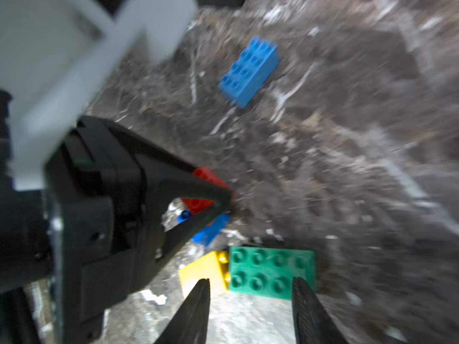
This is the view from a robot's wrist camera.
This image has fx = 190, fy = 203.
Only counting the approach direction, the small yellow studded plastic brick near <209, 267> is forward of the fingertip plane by five centimetres.
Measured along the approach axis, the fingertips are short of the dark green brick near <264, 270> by four centimetres.
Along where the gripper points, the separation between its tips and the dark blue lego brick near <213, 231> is seven centimetres.
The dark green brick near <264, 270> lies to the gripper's right.
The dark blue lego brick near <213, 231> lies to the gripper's left.
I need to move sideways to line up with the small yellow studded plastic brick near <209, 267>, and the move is three centimetres left.
